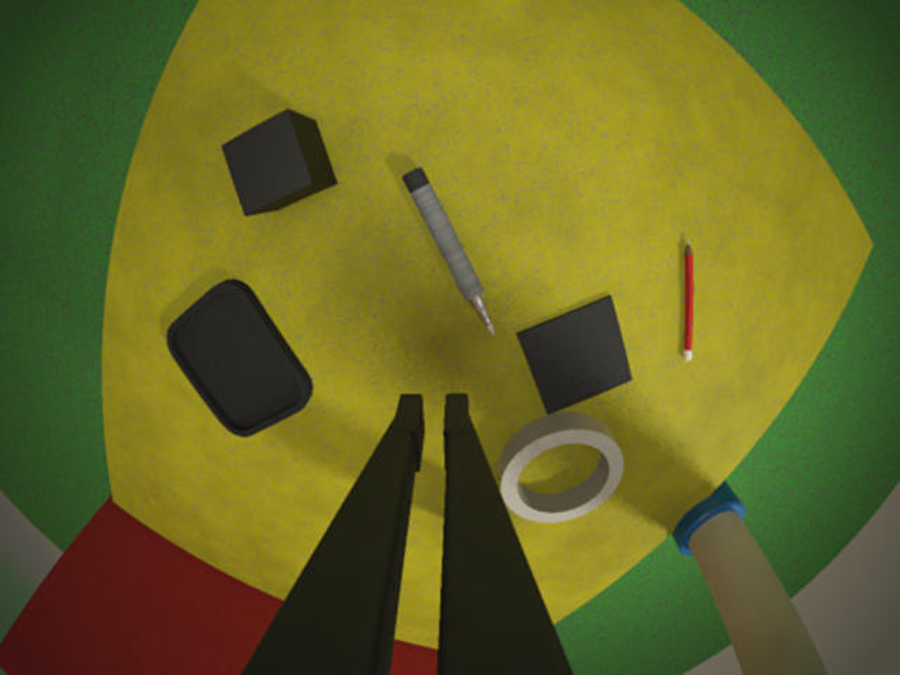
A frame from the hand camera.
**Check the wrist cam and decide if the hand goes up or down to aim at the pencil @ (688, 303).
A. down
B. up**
B

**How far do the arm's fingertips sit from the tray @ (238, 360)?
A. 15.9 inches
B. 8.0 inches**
B

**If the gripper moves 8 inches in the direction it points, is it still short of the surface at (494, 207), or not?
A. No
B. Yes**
A

